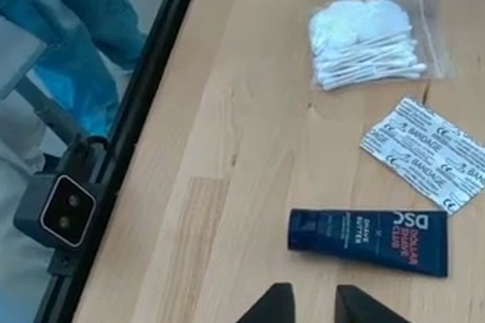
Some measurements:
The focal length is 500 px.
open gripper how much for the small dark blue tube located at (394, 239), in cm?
It measures about 3.3 cm.

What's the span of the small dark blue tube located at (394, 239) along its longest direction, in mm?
I'd say 103 mm.

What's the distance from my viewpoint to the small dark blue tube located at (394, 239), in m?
Roughly 0.317 m from the viewpoint.

